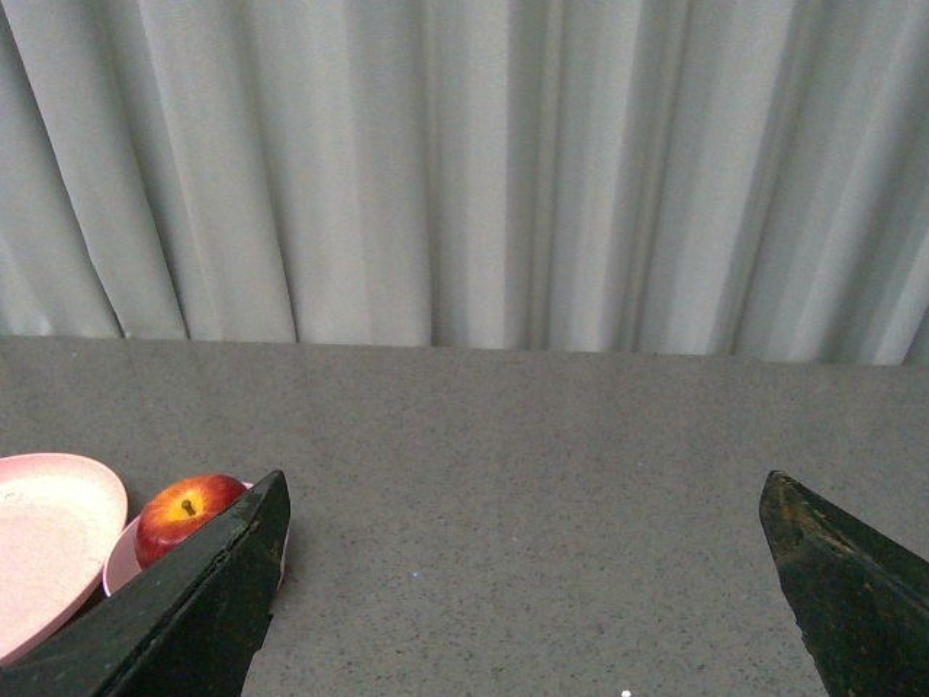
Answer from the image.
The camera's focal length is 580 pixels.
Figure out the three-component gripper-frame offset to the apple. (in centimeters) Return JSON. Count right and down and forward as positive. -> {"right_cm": -18.5, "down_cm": 19.5, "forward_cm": 18.9}
